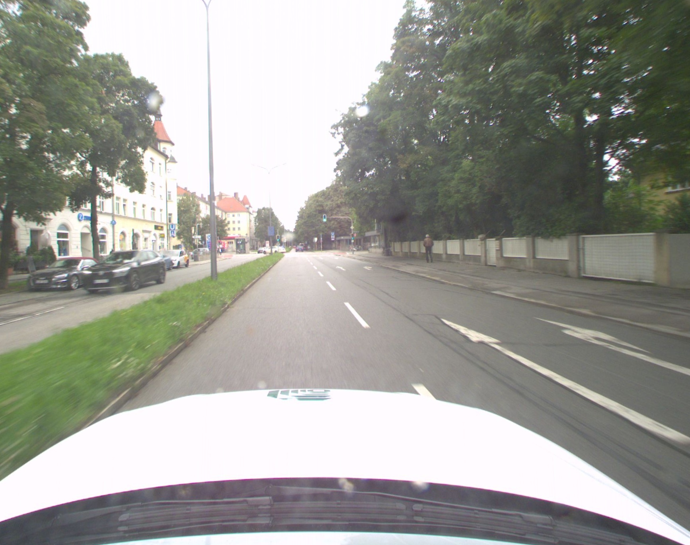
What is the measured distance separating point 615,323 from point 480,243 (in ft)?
50.0

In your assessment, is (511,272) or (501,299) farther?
(511,272)

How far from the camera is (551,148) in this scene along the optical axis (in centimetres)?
1655

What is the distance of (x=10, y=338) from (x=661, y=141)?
1622 cm

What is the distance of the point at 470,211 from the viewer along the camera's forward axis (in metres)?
23.2

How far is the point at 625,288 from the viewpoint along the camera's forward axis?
1216 cm

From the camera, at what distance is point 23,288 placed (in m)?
15.7

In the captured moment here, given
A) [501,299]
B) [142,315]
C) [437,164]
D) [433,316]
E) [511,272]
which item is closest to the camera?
[142,315]

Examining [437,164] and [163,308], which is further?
[437,164]

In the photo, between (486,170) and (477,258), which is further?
(477,258)

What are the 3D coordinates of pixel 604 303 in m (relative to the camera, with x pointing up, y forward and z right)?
(-0.67, 10.10, 5.99)

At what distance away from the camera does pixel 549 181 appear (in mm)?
16032

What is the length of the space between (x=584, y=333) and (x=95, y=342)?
749cm

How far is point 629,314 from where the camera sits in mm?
8811

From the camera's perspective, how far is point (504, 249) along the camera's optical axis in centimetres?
2045

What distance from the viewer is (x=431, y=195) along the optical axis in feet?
96.4

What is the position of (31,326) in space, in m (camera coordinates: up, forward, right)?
(-1.13, 7.37, -6.59)

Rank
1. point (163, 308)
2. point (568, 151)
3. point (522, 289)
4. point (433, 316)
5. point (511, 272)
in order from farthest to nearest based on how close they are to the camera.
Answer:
1. point (511, 272)
2. point (568, 151)
3. point (522, 289)
4. point (433, 316)
5. point (163, 308)

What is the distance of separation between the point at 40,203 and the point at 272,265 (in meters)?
15.1

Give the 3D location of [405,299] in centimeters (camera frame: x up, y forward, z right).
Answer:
(-69, 1096, 156)

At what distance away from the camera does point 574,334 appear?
714 centimetres

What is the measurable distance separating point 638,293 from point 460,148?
23.4 ft

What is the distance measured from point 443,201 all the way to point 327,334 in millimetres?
18452
